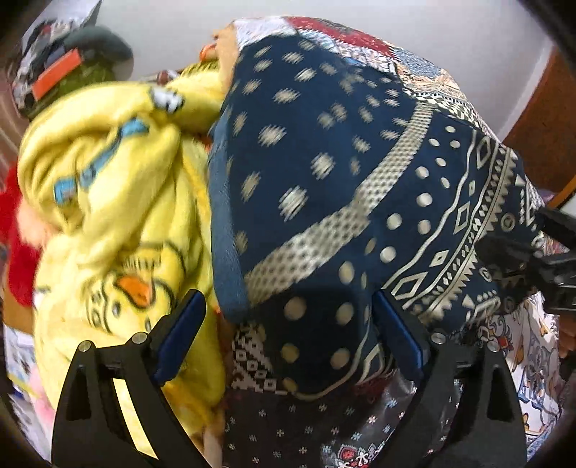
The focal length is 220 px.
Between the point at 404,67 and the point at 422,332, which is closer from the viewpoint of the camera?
the point at 422,332

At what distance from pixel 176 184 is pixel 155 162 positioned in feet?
0.08

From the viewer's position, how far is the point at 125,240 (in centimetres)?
11.4

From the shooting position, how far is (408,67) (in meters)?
0.31

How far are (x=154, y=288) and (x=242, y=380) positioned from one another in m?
0.10

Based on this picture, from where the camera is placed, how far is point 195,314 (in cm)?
9.4

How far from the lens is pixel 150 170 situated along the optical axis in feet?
0.40

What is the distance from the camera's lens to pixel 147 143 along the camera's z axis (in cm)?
12.3

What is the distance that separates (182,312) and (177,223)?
0.07 metres

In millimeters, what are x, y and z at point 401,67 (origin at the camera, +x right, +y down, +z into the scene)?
(230, -335, 311)

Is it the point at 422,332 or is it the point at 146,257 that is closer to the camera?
the point at 422,332

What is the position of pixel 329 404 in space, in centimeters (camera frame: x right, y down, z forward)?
(2.9, 12.1, 11.9)

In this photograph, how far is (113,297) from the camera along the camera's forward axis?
10.9 centimetres

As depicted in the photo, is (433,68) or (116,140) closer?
(116,140)

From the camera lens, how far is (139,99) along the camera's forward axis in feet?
0.39

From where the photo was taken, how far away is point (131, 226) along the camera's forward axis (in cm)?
11.4

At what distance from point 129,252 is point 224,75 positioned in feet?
0.75

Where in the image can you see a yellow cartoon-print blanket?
(108, 202)
